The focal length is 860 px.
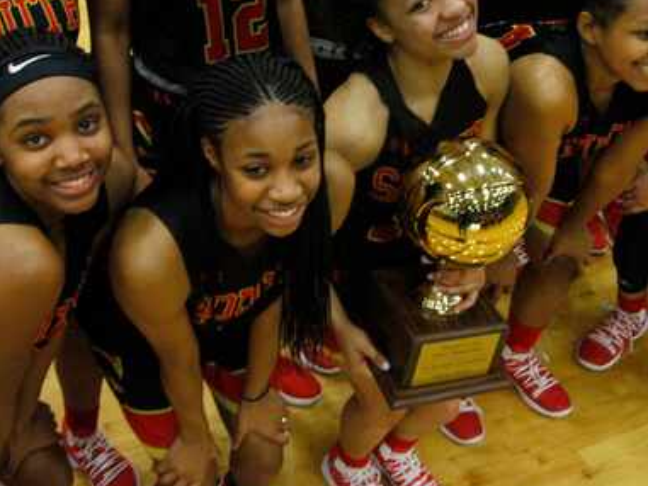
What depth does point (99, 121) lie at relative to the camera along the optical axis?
1.39 meters

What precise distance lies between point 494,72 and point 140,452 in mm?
1364

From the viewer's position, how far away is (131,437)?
2417 millimetres

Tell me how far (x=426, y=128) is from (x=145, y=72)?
32.9 inches

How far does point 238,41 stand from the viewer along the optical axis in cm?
219

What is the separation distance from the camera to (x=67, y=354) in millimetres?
2059

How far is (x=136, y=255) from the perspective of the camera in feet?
4.97

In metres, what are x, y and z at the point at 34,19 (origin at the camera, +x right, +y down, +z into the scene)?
(-0.60, -0.46, 1.74)

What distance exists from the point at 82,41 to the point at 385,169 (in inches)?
120

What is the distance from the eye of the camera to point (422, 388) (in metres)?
1.88

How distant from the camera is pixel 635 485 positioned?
230 centimetres

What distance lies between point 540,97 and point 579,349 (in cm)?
108

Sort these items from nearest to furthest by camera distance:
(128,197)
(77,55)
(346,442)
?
(77,55) → (128,197) → (346,442)

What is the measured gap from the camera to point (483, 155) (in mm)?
1657

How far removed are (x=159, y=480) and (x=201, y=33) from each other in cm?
106

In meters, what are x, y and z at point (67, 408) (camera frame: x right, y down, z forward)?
(-0.65, 0.41, 2.22)

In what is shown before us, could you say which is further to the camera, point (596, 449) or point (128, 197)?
point (596, 449)

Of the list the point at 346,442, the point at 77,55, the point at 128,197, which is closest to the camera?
the point at 77,55

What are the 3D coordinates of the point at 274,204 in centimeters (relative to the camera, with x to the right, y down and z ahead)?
(-9, -7, 149)

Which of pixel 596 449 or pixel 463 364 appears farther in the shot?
pixel 596 449

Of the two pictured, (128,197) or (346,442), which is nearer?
(128,197)

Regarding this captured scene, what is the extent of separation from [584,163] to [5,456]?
1570 millimetres

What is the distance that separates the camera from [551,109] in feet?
6.21
